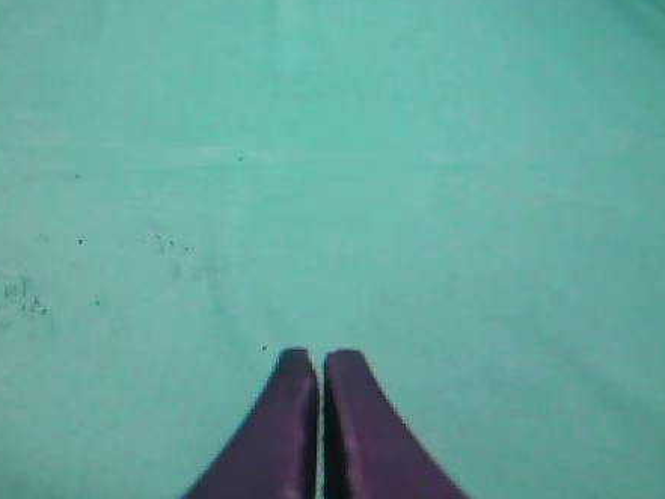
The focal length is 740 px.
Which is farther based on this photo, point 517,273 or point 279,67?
point 279,67

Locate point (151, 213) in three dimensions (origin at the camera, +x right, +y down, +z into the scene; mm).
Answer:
(-90, -18, 368)

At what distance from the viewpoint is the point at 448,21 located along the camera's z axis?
19.72 inches

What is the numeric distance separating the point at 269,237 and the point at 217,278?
34mm

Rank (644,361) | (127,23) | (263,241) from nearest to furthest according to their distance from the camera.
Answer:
1. (644,361)
2. (263,241)
3. (127,23)

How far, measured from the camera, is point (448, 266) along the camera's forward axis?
33.3cm

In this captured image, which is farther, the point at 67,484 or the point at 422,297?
the point at 422,297

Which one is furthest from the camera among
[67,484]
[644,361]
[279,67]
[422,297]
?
[279,67]

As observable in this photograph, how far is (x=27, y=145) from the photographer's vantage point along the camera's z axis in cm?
41.4

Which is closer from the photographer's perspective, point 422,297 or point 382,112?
point 422,297

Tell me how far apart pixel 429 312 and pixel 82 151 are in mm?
219

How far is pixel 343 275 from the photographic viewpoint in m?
0.332

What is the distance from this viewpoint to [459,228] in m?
0.351

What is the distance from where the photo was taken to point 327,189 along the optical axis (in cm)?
37.6

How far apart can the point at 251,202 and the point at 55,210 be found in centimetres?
9.9

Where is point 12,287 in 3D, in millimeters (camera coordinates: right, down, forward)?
(-143, 17, 334)

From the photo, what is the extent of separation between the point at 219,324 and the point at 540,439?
133 millimetres

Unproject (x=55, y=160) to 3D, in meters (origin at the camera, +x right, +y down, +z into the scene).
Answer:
(-0.152, -0.049, 0.402)

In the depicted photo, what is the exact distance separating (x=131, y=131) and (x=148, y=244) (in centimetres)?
10.0

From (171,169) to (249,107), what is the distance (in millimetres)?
69

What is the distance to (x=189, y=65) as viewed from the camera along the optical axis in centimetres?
47.4

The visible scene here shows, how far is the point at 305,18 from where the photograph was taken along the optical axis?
51.4 cm

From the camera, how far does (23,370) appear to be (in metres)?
0.301
